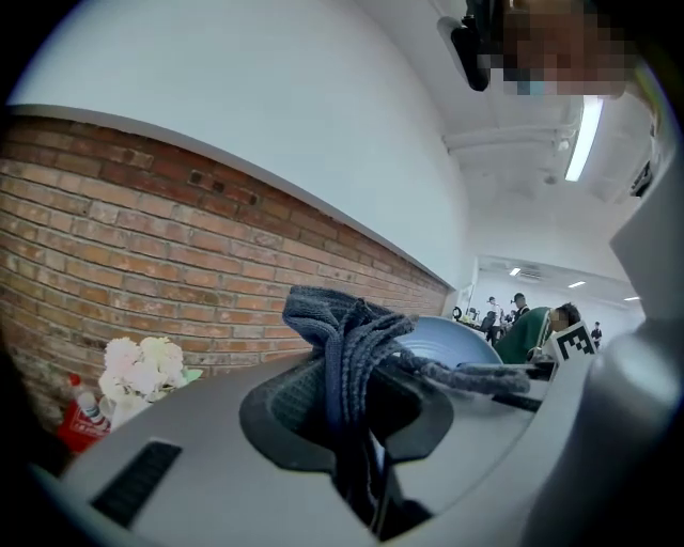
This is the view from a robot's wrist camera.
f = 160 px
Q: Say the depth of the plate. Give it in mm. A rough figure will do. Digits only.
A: 199
